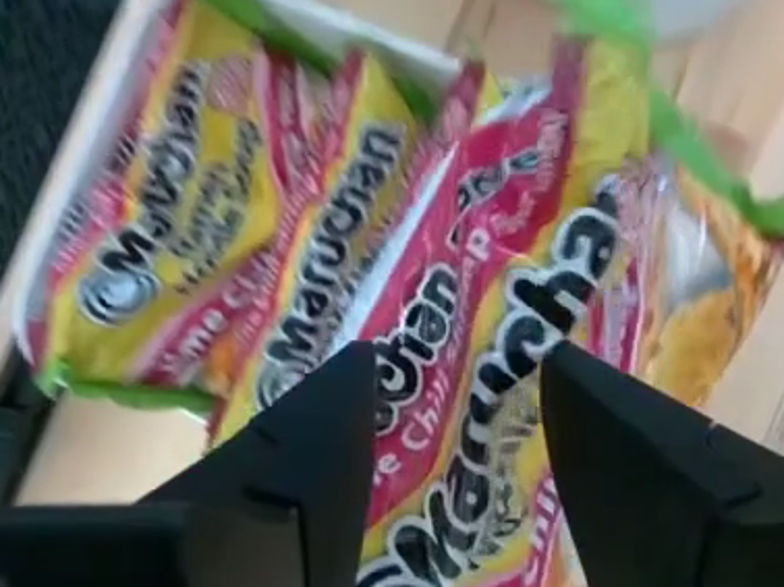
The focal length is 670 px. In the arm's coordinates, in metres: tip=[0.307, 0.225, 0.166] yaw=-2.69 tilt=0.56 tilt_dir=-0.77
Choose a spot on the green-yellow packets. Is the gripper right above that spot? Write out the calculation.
Green-yellow packets: at (345, 270)
Going straight down, the gripper lands at: (466, 372)
Error right in the image ≈ -0.041 m
Error up in the image ≈ 0.029 m
Image right, in the arm's axes = (cos(yaw), sin(yaw)) = (cos(-2.69), sin(-2.69)) = (-0.900, -0.436)
Image up, in the arm's axes = (-sin(yaw), cos(yaw)) = (0.436, -0.900)
Move = error right × image right + error up × image up = -0.041 × (-0.900, -0.436) + 0.029 × (0.436, -0.900) = (0.050, -0.008) m
Goal = tip + move = (0.307, 0.225) + (0.050, -0.008) = (0.357, 0.217) m
Distance to move = √(0.050² + (-0.008)²) = 0.051 m
Lined up (within 0.02 m)? 0.051 ≥ 0.02, so no
